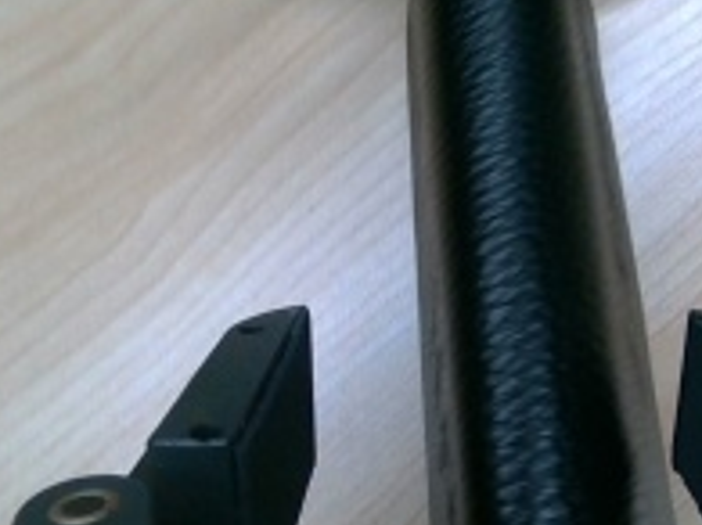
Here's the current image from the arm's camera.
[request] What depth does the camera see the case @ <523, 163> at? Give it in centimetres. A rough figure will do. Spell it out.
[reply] Ten centimetres.
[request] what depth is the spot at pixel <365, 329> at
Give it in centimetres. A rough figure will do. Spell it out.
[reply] Twenty centimetres.
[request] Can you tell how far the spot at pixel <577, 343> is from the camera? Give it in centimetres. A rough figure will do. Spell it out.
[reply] Nine centimetres.
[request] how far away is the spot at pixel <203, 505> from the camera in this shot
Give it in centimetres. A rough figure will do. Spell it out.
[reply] Eight centimetres.
